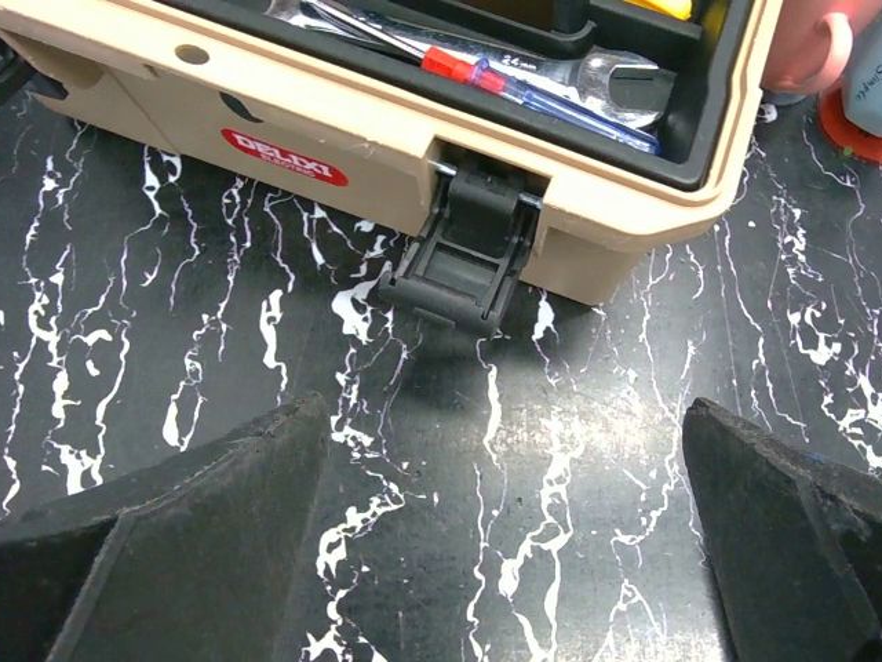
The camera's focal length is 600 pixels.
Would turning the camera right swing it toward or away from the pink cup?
Toward

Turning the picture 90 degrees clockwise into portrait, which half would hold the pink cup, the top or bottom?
Bottom

